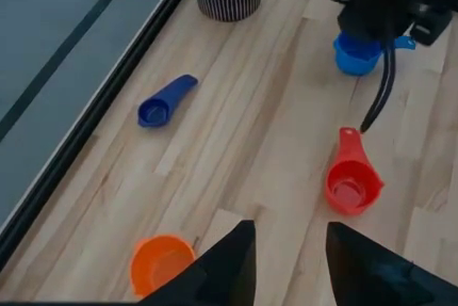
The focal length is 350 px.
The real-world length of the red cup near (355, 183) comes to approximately 10.0 cm.
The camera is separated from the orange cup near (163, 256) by 45.9 cm.
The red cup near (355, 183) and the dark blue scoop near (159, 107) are 34.4 cm apart.
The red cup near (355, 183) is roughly 7.0 cm across.
